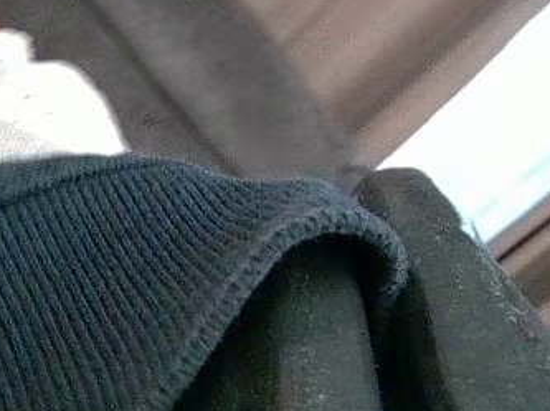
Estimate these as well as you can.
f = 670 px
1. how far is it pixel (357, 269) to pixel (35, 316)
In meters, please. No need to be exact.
0.03 meters.
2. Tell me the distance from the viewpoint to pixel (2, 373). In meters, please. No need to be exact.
0.07 meters.
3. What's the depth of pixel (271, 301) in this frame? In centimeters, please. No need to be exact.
7 centimeters.
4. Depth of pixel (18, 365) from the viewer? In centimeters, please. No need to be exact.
7 centimeters.
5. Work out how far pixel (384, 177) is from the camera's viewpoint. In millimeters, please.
96 millimeters.
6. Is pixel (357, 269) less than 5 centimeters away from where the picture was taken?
No.
